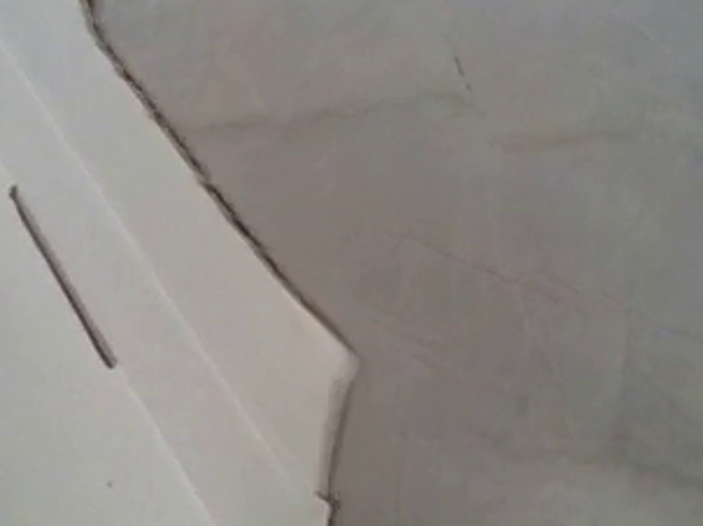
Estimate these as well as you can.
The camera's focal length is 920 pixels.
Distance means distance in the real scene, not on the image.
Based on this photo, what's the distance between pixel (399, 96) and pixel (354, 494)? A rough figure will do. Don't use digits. one hundred fifty-two millimetres
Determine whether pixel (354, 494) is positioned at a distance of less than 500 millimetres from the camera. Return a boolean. true
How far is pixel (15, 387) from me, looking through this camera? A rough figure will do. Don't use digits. one hundred sixty-nine millimetres
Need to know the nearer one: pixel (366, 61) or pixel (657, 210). pixel (657, 210)
